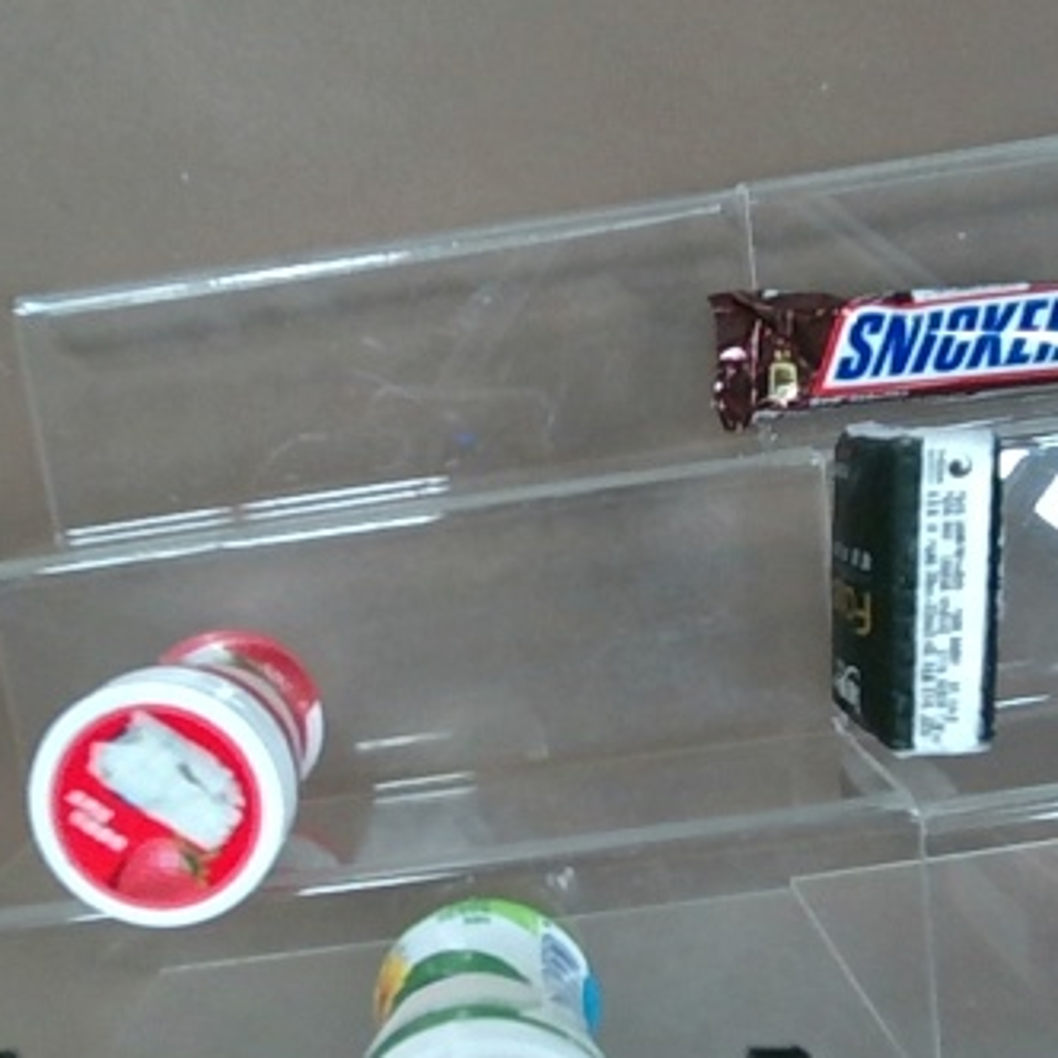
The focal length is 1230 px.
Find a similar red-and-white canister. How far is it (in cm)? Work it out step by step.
Position in the image: (167, 779)
Edge pixels: (123, 677), (251, 890)
Size in the image = √((251 - 123)² + (890 - 677)²) = 249 px
True size ≈ 5.3 cm
Distance = focal length × true size / size in the image = 1230 × 5.3 / 249 = 26.2 cm
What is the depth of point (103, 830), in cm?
25.9
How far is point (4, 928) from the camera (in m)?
0.286
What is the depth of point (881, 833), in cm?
28.5
